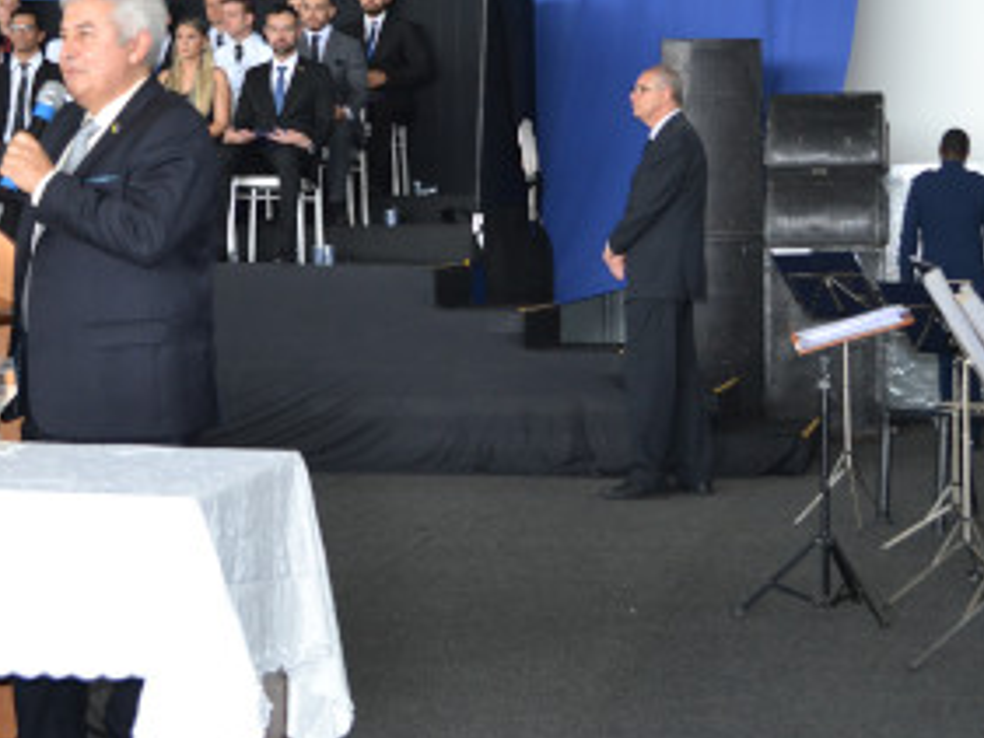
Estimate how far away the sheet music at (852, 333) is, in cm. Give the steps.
Endpoints: (792, 346), (911, 313)
Actual span ≈ 33.5 cm
Span in the image = √((911 − 792)² + (346 − 313)²) = 123 px
Focal length ≈ 1970 px
Distance from the camera = focal length × actual span ÷ span in the image = 1970 × 33.5 ÷ 123 = 536.5 cm
